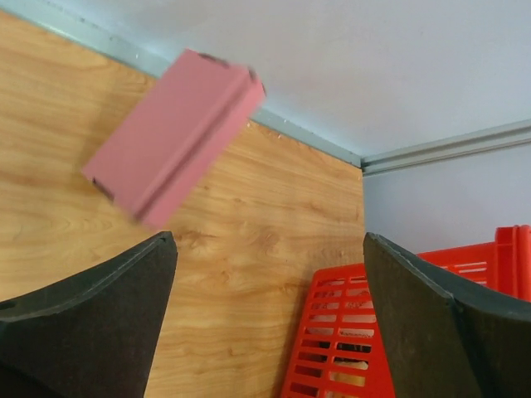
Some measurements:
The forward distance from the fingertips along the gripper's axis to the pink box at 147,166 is 100 millimeters.
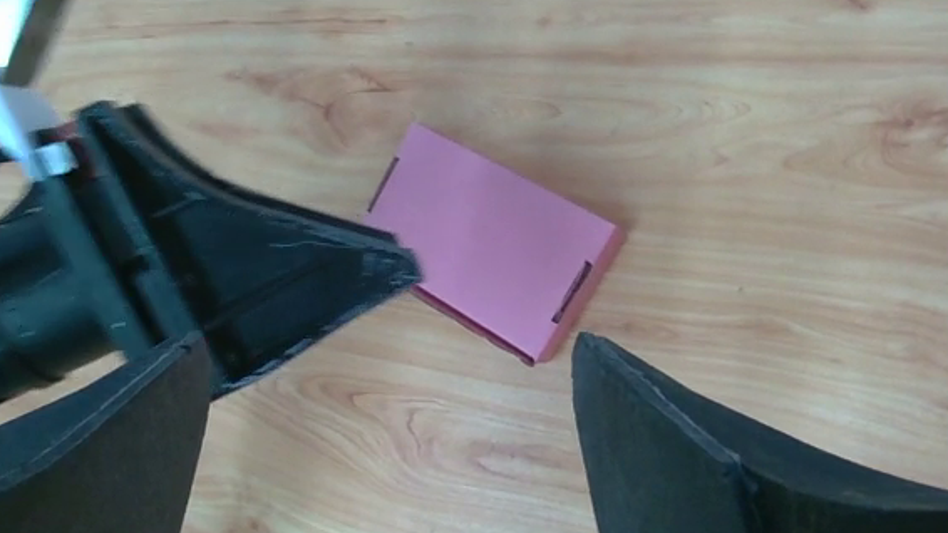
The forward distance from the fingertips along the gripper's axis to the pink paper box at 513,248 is 164 millimeters.
